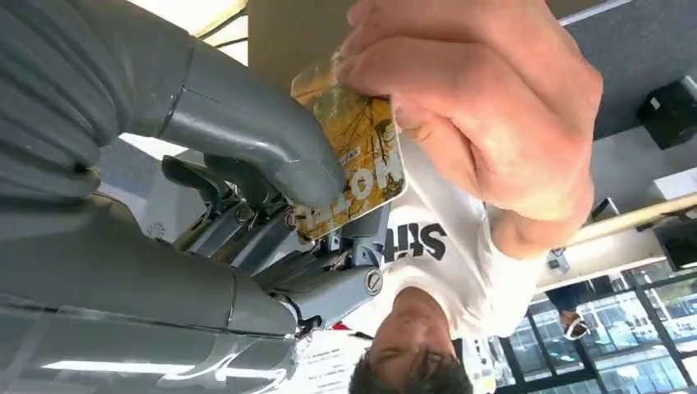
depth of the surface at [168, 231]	147.4cm
